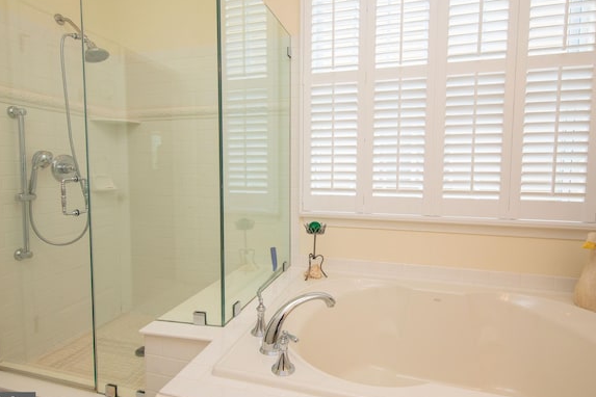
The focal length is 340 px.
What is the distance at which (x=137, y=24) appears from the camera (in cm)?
202

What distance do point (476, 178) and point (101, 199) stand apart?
2032 millimetres

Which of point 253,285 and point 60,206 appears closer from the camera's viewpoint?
point 253,285

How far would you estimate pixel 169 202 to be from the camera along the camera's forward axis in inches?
79.6

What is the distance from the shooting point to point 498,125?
1677 millimetres

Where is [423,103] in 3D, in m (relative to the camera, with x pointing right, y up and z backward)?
(0.65, 0.50, -1.77)

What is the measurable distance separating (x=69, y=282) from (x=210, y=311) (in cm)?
113

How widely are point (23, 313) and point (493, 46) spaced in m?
2.80

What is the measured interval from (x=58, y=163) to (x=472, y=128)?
2.22m

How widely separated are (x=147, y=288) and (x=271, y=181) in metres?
1.01

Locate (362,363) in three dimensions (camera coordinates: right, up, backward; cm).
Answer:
(31, -79, -166)

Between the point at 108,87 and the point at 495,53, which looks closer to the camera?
the point at 495,53

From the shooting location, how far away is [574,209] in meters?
1.62

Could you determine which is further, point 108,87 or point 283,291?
point 108,87

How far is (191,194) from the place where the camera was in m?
1.83

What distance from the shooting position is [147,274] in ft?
6.77

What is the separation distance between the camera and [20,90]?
178cm

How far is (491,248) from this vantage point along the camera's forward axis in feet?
5.81

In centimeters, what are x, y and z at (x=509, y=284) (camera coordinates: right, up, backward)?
(108, -44, -176)

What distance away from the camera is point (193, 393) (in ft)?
3.05

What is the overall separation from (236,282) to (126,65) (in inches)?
59.7
